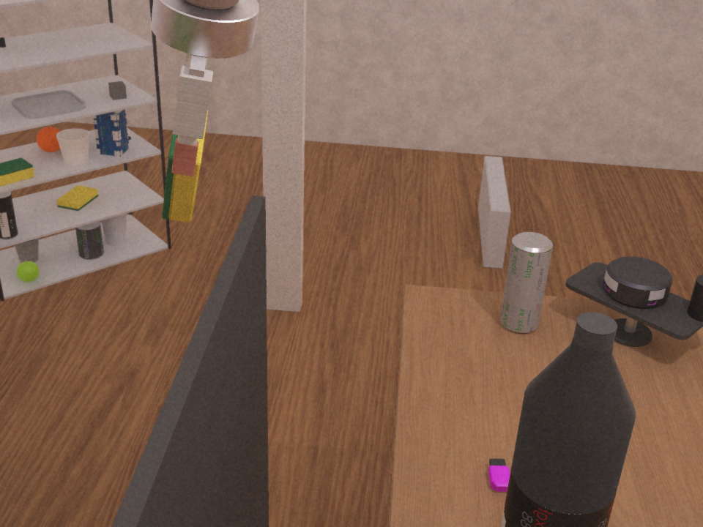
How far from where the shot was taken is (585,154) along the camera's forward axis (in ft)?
11.423

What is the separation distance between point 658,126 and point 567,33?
0.523m

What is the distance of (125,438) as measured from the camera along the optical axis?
2.009 meters

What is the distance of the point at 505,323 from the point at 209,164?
2311 mm

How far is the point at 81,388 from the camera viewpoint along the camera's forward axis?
7.077ft

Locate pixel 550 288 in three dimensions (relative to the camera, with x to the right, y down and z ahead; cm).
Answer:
(60.0, 7.6, 265.2)

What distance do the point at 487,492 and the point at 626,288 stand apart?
36.2 cm

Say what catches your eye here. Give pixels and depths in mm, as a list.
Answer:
- can (526,282): 1155 mm
- plug (499,474): 946 mm

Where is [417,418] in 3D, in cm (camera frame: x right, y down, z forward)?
(7.8, 18.3, 103.9)

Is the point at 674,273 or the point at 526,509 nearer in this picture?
the point at 526,509

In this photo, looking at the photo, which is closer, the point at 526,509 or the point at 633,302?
the point at 526,509

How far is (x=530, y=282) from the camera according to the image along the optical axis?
1155mm

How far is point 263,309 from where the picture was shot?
132.4 centimetres

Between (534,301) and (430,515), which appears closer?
(430,515)

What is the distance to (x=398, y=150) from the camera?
352.9cm

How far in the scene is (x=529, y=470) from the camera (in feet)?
2.334

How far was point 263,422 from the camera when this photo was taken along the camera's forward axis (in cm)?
142.6

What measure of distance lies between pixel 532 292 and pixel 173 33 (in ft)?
2.117
